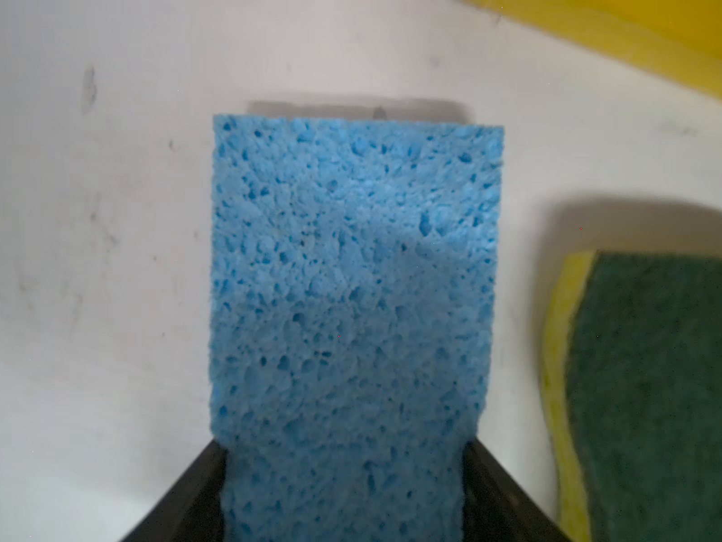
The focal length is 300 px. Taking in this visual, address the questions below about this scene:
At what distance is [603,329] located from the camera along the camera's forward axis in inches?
3.26

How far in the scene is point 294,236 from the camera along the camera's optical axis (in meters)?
0.077

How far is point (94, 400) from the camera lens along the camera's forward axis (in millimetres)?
90

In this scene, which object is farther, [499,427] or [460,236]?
[499,427]

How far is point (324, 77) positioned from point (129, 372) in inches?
4.03

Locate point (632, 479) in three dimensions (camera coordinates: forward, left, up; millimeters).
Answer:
(82, -68, -49)

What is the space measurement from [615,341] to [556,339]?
13 mm

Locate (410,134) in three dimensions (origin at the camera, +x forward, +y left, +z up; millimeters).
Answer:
(77, -12, 32)

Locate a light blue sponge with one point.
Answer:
(351, 281)

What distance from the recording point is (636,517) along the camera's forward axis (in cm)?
8.2

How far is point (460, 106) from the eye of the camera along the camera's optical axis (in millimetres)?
91

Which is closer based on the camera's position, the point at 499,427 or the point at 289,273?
the point at 289,273

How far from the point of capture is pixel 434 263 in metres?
0.080

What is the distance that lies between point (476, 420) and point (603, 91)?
0.096 m

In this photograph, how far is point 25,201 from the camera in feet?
0.276

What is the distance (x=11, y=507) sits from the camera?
89 millimetres
